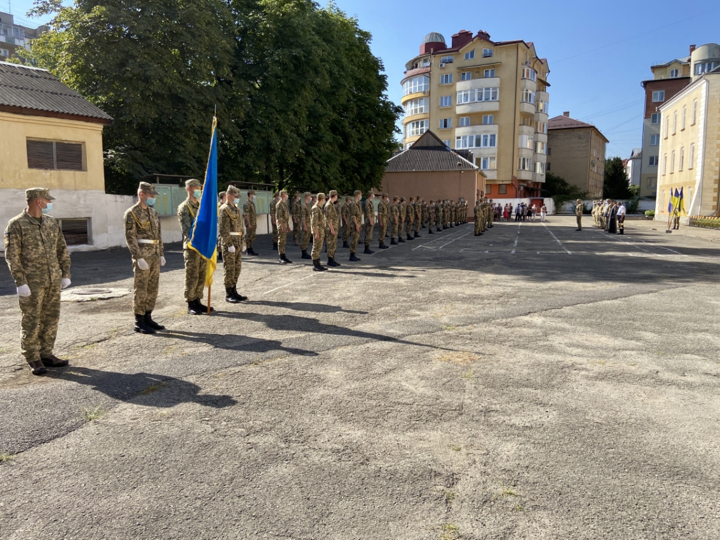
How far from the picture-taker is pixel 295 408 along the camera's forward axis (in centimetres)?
476

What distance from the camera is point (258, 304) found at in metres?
9.45

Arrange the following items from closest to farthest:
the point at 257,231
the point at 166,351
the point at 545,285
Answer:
the point at 166,351 < the point at 545,285 < the point at 257,231

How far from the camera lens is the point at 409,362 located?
239 inches

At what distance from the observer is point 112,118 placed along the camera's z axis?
19125 millimetres

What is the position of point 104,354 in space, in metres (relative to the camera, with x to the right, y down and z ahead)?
(-3.07, 1.01, 6.43)

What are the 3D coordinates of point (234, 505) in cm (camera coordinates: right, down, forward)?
(-77, 144, 328)

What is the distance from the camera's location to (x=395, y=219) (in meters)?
22.7

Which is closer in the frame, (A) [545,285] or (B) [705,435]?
(B) [705,435]

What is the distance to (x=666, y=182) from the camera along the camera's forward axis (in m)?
45.8

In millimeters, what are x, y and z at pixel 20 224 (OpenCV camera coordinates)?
(-3636, -487, 5734)

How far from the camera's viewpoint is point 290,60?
25516 mm

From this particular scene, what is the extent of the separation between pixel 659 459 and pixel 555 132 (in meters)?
80.9

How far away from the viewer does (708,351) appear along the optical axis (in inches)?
258

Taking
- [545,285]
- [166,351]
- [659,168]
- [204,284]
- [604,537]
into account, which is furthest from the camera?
[659,168]

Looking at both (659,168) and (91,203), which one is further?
(659,168)

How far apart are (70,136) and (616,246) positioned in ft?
68.0

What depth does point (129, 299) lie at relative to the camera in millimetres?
9992

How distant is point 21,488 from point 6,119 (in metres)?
16.8

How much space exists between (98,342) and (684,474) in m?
6.56

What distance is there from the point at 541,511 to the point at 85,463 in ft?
10.1

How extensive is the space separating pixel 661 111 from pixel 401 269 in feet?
152

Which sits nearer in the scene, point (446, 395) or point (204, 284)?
point (446, 395)
